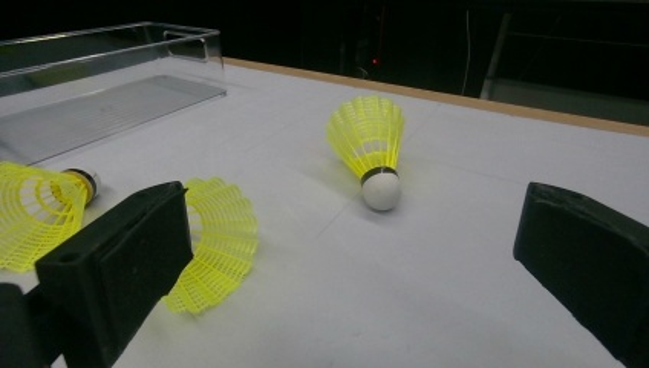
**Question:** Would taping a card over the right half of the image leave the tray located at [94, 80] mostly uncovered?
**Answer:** yes

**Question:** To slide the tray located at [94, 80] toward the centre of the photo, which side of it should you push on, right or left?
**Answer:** left

